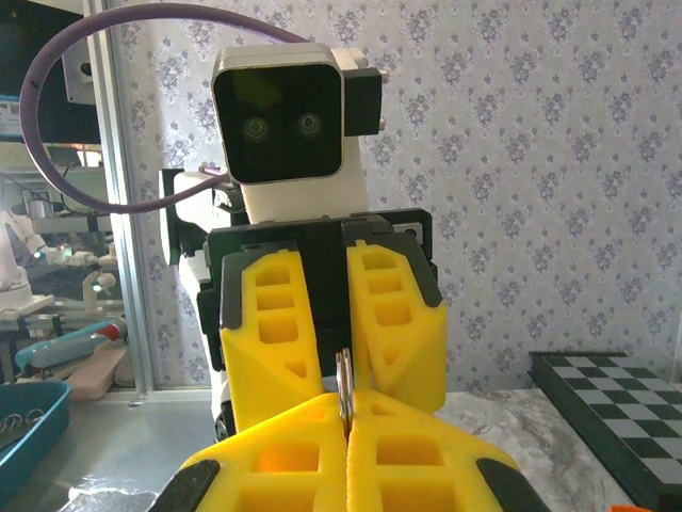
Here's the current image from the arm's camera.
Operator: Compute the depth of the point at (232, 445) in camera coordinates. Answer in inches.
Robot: Somewhere near 2.7 inches.
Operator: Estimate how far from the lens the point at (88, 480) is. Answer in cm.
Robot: Approximately 53.7 centimeters.
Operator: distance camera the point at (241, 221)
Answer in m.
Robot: I'd say 0.291 meters.
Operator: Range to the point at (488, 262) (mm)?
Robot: Its depth is about 750 millimeters.
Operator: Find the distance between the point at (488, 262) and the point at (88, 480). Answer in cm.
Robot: Somewhere around 69.0 centimeters.
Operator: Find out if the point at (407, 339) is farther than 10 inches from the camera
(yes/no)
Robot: No.
